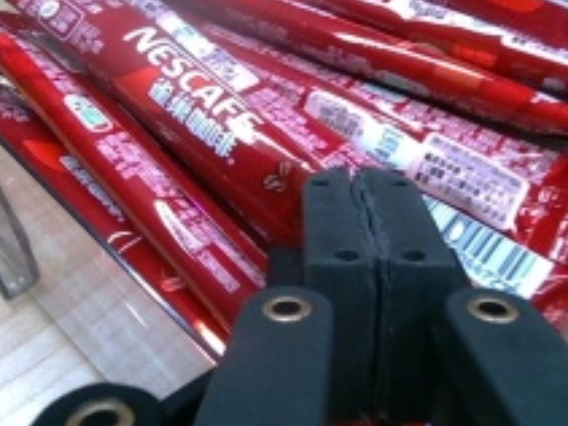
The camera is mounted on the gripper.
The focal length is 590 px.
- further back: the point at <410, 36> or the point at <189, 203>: point at <410, 36>
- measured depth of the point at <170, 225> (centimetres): 11.1
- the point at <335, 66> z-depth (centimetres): 14.7
